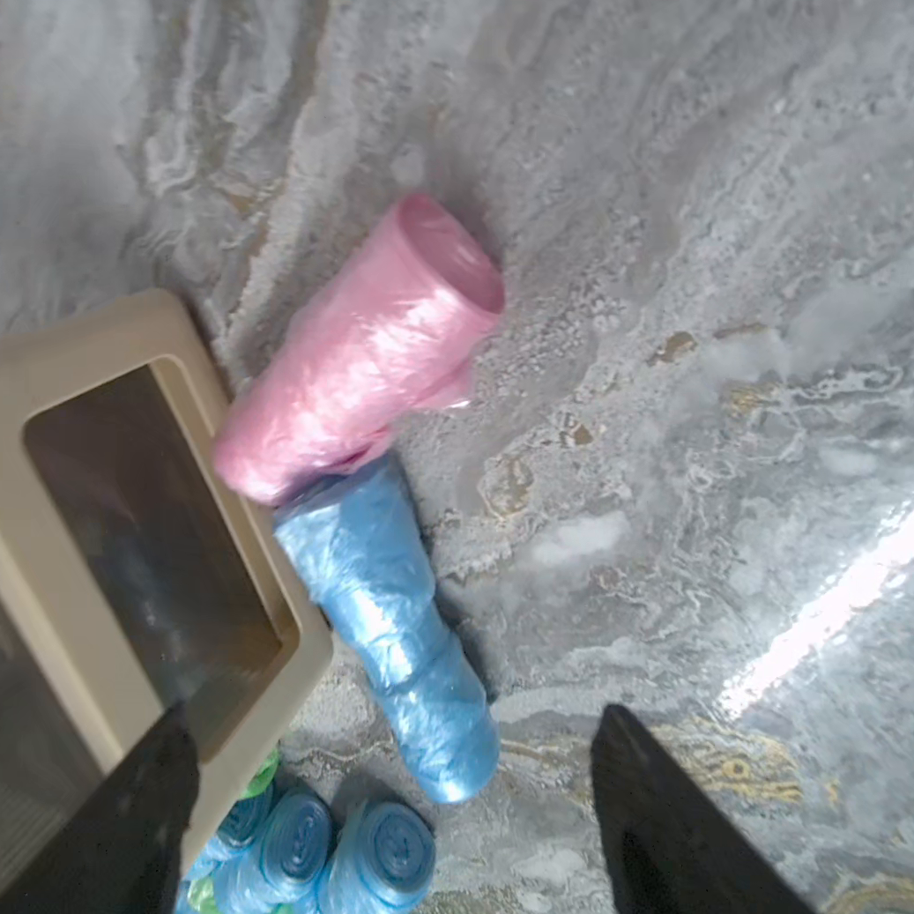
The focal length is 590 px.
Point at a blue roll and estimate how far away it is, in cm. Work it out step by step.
Pixel: (270, 873)
Edges: (255, 841), (308, 889)
Size in the image = sqrt((308 - 255)^2 + (889 - 841)^2) = 72 px
Actual size: about 3.4 cm
Distance from the camera = focal length * actual size / size in the image = 590 * 3.4 / 72 = 27.9 cm
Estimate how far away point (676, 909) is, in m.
0.073
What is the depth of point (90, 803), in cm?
7.3
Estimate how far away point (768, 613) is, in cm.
16.1
